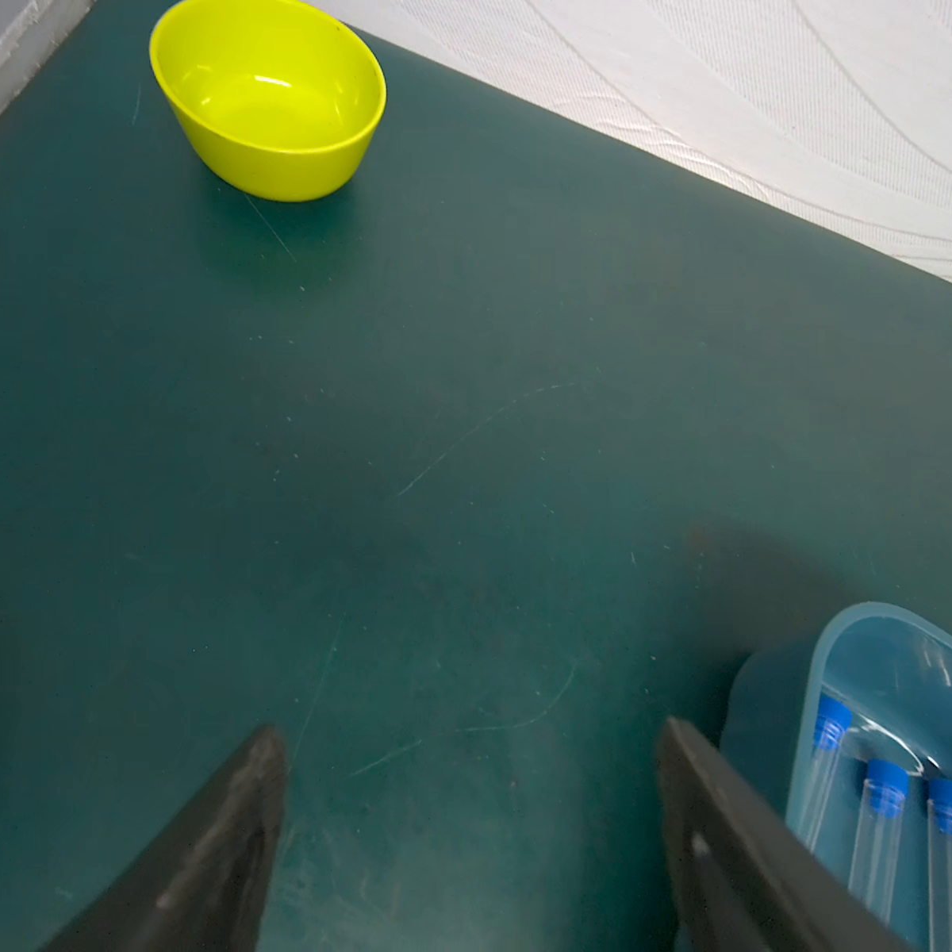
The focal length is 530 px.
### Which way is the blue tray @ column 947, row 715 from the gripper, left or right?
right

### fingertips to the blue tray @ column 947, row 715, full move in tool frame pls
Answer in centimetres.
right 22.8; down 13.0; forward 11.3

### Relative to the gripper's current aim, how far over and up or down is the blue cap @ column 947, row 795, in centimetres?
right 23.2; down 16.6

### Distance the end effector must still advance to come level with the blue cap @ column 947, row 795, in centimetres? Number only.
10.0

